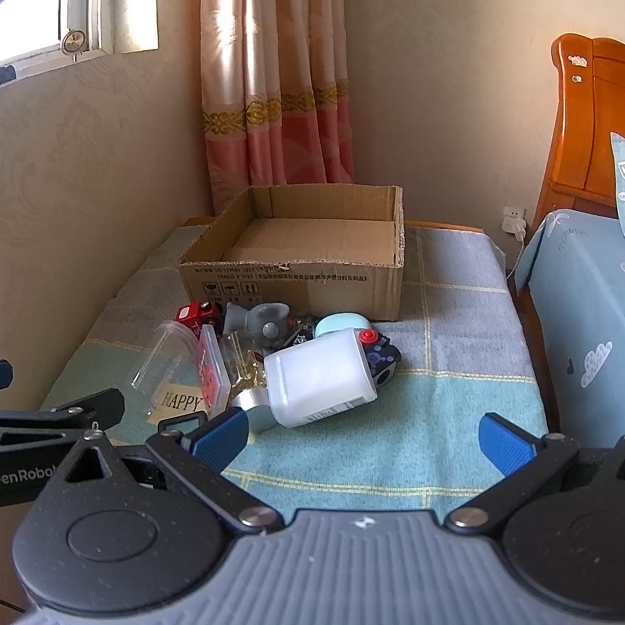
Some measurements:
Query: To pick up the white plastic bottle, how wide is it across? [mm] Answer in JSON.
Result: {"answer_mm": 85}
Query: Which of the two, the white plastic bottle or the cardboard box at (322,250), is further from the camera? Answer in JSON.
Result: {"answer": "cardboard box"}
